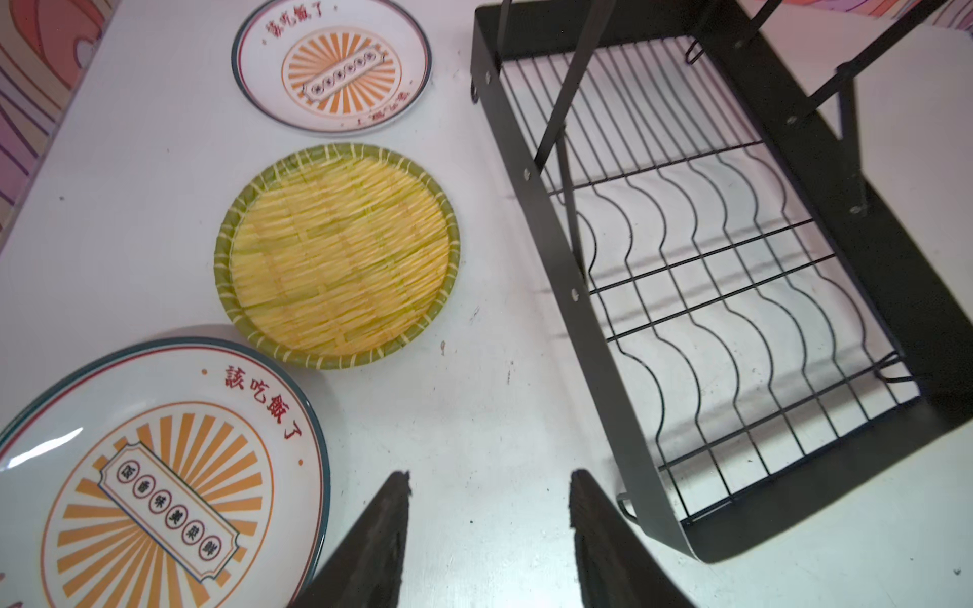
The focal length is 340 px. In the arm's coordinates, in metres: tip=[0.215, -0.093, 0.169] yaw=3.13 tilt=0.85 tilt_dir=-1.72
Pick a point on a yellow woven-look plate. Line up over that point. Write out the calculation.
Yellow woven-look plate: at (336, 258)
Spot straight below the gripper: (453, 462)
Error right in the image ≈ -0.098 m
Error up in the image ≈ 0.141 m
Image right, in the arm's axes = (cos(yaw), sin(yaw)) = (cos(3.13), sin(3.13)) = (-1.000, 0.012)
Image up, in the arm's axes = (-sin(yaw), cos(yaw)) = (-0.012, -1.000)
Move = error right × image right + error up × image up = -0.098 × (-1.000, 0.012) + 0.141 × (-0.012, -1.000) = (0.096, -0.142) m
Goal = tip + move = (0.215, -0.093) + (0.096, -0.142) = (0.311, -0.235) m
Length of the move = √(0.096² + (-0.142)²) = 0.171 m
Lined up already (within 0.02 m)? 0.171 ≥ 0.02, so no
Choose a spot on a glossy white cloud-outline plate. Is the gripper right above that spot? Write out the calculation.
Glossy white cloud-outline plate: at (332, 62)
Spot straight below the gripper: (453, 462)
Error right in the image ≈ -0.130 m
Error up in the image ≈ 0.343 m
Image right, in the arm's axes = (cos(yaw), sin(yaw)) = (cos(3.13), sin(3.13)) = (-1.000, 0.012)
Image up, in the arm's axes = (-sin(yaw), cos(yaw)) = (-0.012, -1.000)
Move = error right × image right + error up × image up = -0.130 × (-1.000, 0.012) + 0.343 × (-0.012, -1.000) = (0.126, -0.345) m
Goal = tip + move = (0.215, -0.093) + (0.126, -0.345) = (0.341, -0.438) m
Length of the move = √(0.126² + (-0.345)²) = 0.367 m
Lined up (within 0.02 m)? 0.367 ≥ 0.02, so no
